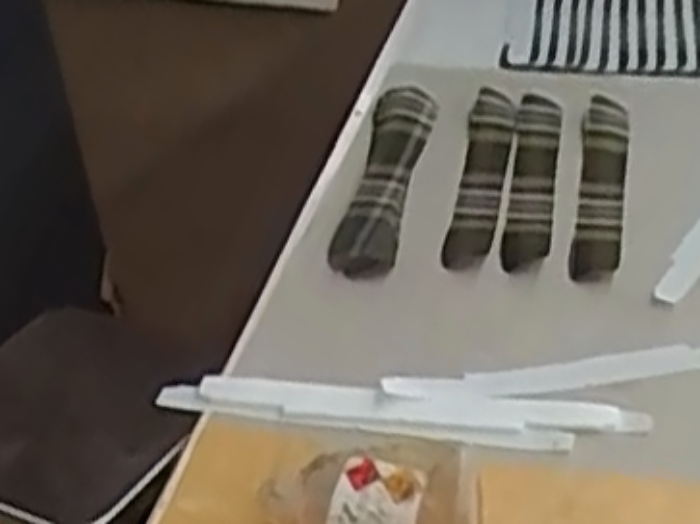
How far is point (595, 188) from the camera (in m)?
0.974
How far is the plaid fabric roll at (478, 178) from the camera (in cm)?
99.5
